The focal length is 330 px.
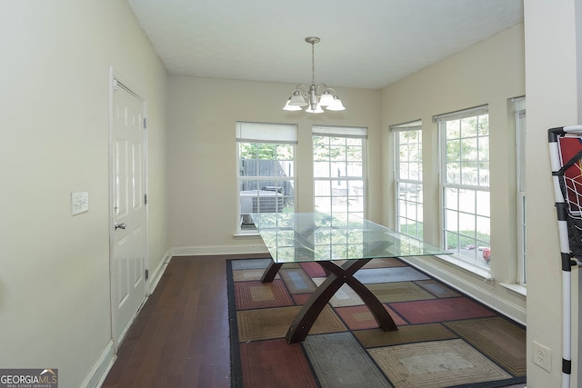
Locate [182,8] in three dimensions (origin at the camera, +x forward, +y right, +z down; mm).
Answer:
(2682, -891, -1521)

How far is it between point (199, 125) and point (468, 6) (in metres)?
3.47

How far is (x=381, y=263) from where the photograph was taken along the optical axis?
14.7 ft

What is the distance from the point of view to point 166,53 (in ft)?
12.2

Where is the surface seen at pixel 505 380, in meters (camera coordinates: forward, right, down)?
(2.00, 1.31, 1.14)

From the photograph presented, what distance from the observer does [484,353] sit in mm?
2297

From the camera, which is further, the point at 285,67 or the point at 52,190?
the point at 285,67

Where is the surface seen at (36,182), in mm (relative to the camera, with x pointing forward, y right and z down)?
(1357, -1055, -49)

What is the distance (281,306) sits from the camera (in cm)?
308

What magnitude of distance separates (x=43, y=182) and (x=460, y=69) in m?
3.82

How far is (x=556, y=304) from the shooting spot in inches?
65.6

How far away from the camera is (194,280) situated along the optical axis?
3.76m

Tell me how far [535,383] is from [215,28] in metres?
3.51

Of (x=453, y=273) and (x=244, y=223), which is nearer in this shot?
(x=453, y=273)

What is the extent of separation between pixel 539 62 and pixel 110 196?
2.67 metres

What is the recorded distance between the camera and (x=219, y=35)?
3.20 m

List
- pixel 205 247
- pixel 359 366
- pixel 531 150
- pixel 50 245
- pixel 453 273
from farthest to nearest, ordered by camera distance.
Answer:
1. pixel 205 247
2. pixel 453 273
3. pixel 359 366
4. pixel 531 150
5. pixel 50 245

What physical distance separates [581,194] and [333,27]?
241cm

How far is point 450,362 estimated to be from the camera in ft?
7.17

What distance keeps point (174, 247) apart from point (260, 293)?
190 cm

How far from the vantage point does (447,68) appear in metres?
3.72

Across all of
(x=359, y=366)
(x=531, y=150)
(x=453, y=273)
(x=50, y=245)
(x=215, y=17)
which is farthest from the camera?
(x=453, y=273)

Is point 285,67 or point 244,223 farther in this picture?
point 244,223
